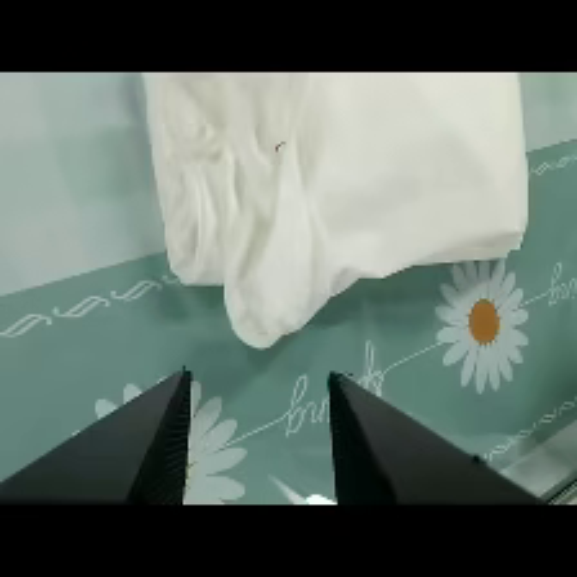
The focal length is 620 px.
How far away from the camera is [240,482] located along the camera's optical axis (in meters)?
0.405

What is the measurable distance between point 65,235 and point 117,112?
82 millimetres

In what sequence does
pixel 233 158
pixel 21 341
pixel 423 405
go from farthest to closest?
pixel 423 405, pixel 233 158, pixel 21 341

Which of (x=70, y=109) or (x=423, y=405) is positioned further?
(x=423, y=405)

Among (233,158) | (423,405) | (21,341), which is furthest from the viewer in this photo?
(423,405)

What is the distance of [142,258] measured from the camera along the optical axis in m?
0.374

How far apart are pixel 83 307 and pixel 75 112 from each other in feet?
0.371

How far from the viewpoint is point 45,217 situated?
0.344 metres

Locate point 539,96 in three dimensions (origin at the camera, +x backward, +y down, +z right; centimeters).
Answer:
(-58.7, -19.2, 25.7)

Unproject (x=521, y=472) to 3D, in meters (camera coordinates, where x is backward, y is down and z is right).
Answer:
(-0.557, 0.157, 0.228)

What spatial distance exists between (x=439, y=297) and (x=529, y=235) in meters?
0.135

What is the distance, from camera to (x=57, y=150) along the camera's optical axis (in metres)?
0.350

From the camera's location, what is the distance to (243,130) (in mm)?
413

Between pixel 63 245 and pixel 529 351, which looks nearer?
pixel 63 245

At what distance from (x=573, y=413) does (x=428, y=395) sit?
19.6cm

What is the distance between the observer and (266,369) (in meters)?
0.418

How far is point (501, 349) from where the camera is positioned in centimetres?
54.9

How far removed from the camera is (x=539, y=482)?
1.868ft

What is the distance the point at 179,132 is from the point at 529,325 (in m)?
0.371

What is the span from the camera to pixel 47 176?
346 mm

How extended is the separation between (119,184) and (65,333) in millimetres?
94

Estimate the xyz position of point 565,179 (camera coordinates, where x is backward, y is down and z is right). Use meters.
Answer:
(-0.607, -0.118, 0.291)
